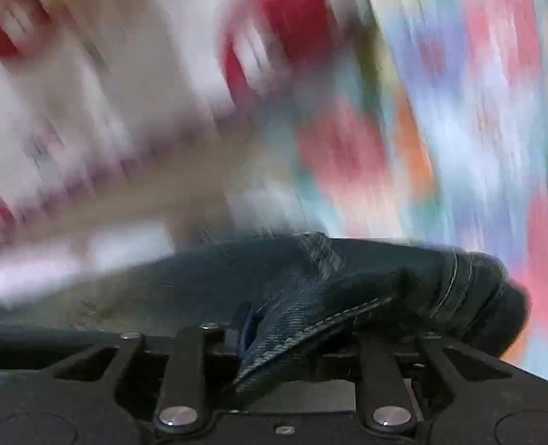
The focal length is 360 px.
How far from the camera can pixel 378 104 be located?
0.58 m

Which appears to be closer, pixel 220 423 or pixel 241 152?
pixel 220 423

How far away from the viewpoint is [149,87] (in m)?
0.54

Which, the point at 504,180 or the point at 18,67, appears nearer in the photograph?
the point at 504,180

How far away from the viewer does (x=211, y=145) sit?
1.855 feet

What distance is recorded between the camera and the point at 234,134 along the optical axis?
563mm

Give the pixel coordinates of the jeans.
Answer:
(338, 277)

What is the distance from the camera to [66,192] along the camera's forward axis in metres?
0.57

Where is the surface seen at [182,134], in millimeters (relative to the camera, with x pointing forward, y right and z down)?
(563, -149, -143)

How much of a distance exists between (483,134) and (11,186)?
771 mm

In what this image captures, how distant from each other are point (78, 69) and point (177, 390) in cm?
62.4

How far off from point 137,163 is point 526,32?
597mm

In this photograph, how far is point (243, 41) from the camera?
1.742ft

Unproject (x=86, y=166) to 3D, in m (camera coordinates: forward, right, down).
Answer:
(0.561, -0.325, -0.098)

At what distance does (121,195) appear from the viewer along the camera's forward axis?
58.5 cm

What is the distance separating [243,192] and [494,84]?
448 mm

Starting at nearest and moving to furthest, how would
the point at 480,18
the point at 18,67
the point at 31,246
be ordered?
the point at 480,18, the point at 18,67, the point at 31,246

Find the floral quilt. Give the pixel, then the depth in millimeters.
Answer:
(533, 111), 303 millimeters

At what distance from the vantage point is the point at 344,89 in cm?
56.6
